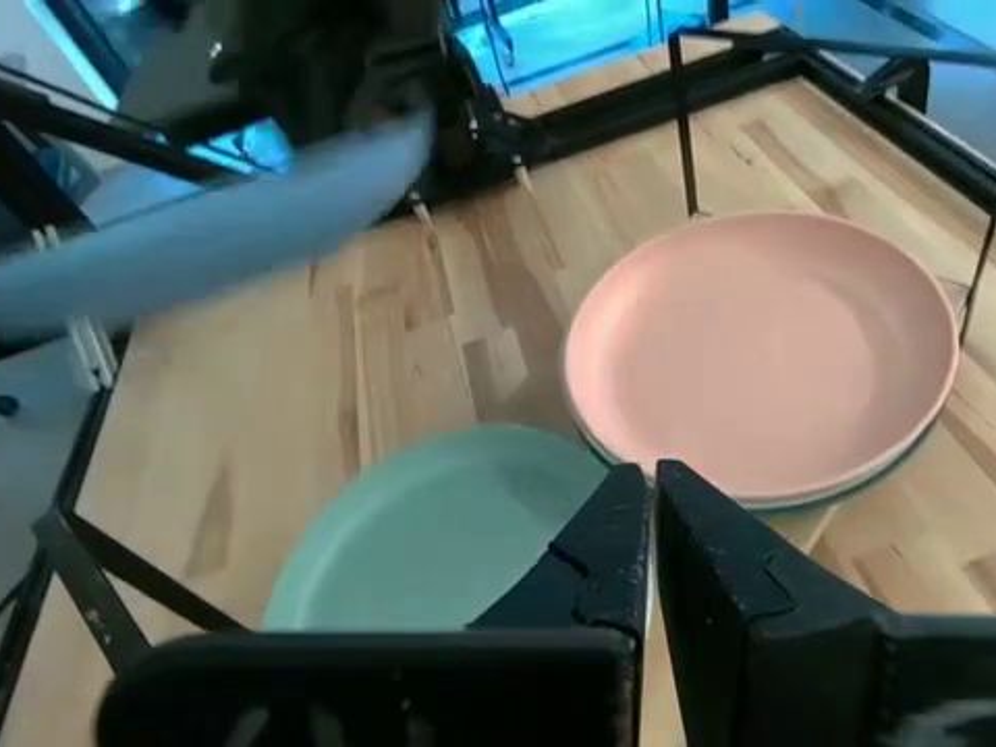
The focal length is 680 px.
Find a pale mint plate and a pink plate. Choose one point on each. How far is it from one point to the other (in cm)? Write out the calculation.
Pale mint plate: pixel (434, 530), depth ≈ 35.7 cm
Pink plate: pixel (762, 343), depth ≈ 35.5 cm
Difference in the image plane ≈ 20.0 cm
Depth difference = 35.7 - 35.5 = 0.2 cm
Straight-line distance = √(difference in the image plane² + depth difference²) = √(20.0² + 0.2²) = 20.0 cm
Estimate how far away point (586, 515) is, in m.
0.084
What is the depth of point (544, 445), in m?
0.352
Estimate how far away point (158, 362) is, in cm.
60.8
